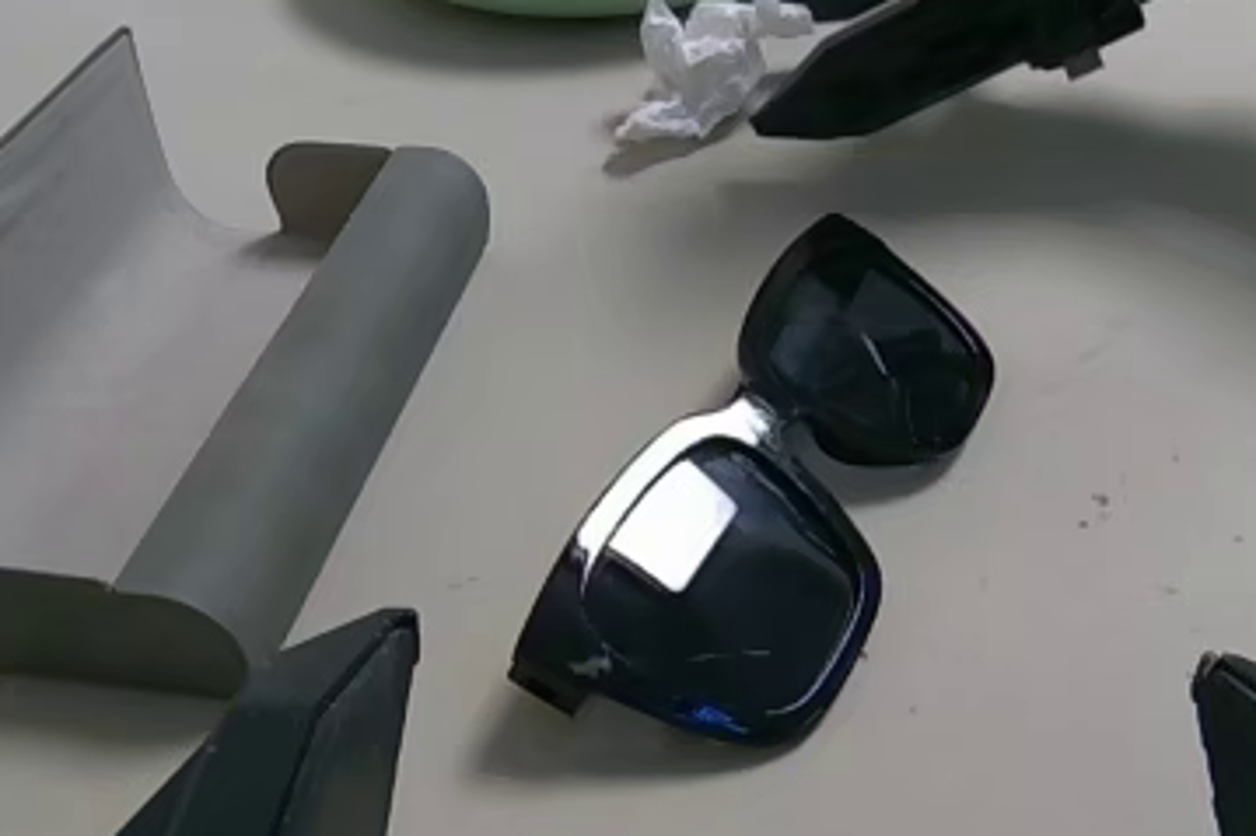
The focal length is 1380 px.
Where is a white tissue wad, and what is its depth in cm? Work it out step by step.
Pixel: (704, 61)
Endpoints: (715, 1), (715, 127)
Span in the image = 127 − 1 = 126 px
Actual span ≈ 3.3 cm
Depth = focal length × actual span ÷ span in the image = 1380 × 3.3 ÷ 126 = 36.1 cm
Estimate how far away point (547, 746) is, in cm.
24.6
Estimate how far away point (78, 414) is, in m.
0.310
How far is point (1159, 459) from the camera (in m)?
0.290
